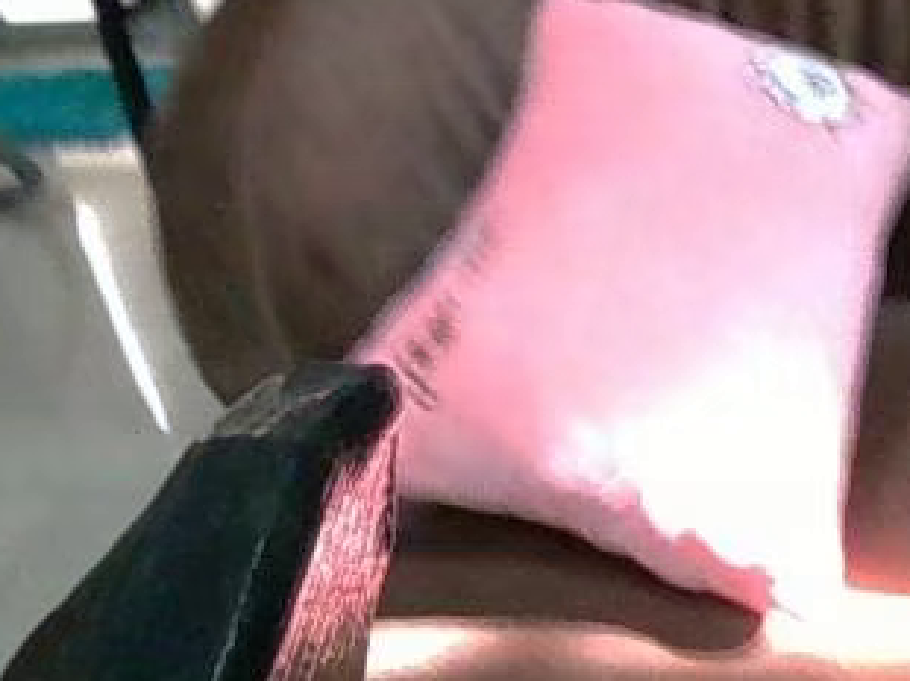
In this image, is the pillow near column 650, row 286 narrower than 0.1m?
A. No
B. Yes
A
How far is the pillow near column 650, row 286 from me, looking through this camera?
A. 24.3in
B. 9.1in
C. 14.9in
A
